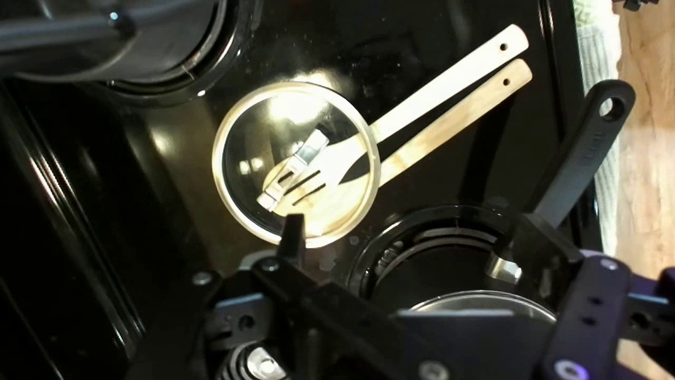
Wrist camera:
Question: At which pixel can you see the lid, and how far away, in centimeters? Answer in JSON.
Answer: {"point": [482, 301], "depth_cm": 33.8}

